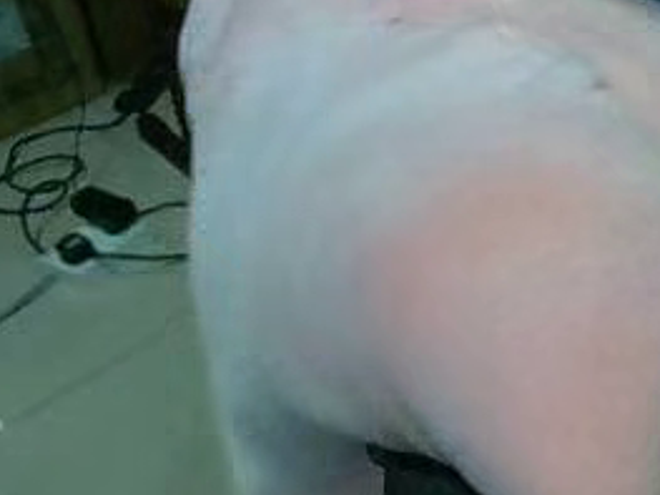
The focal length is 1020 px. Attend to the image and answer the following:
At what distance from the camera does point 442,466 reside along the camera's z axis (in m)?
0.066

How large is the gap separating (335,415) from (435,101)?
2.9 centimetres

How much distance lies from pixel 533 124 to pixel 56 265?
1.411m

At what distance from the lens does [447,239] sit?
6.8 centimetres

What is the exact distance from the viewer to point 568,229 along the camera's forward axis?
0.065 metres

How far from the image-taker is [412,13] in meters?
0.126

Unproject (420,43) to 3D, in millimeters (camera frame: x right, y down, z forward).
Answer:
(10, -22, 110)

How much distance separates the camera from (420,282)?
0.068 metres

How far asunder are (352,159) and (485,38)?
28 mm

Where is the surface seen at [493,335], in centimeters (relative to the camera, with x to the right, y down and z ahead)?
(1.0, 0.6, 6.3)

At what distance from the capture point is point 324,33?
13.1cm

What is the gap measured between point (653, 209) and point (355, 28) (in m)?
0.067

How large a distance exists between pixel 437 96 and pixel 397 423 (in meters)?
0.033

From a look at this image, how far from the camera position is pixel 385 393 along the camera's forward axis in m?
0.070

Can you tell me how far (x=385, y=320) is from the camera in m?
0.070

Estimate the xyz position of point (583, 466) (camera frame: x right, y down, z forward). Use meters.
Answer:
(0.015, 0.013, 0.059)

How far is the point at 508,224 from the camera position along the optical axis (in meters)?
0.067
